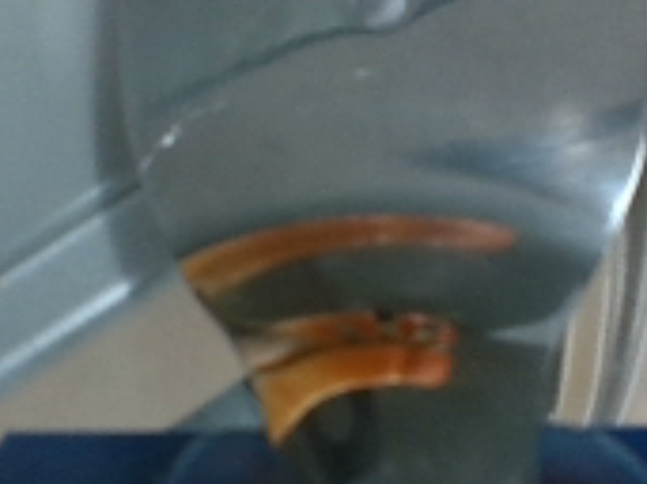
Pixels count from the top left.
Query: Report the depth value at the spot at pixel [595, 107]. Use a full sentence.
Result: From where the picture was taken, the spot at pixel [595, 107] is about 4.0 inches away.
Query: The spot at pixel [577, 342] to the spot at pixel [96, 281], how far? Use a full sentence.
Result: The direct distance between the spot at pixel [577, 342] and the spot at pixel [96, 281] works out to 3.3 inches.
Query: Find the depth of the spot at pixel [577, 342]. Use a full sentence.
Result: In this image, the depth of the spot at pixel [577, 342] is roughly 6.7 inches.
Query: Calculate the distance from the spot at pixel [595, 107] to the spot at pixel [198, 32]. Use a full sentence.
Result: The 3D distance between the spot at pixel [595, 107] and the spot at pixel [198, 32] comes to 1.4 inches.
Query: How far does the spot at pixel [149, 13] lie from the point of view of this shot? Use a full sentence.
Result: Relative to the camera, the spot at pixel [149, 13] sits at a depth of 4.1 inches.
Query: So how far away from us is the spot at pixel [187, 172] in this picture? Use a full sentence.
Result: From the viewpoint of this photo, the spot at pixel [187, 172] is 4.0 inches away.
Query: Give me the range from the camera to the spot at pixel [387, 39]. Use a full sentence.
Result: In this image, the depth of the spot at pixel [387, 39] is roughly 4.0 inches.
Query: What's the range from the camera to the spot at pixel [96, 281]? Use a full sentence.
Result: The spot at pixel [96, 281] appears at a camera distance of 4.3 inches.
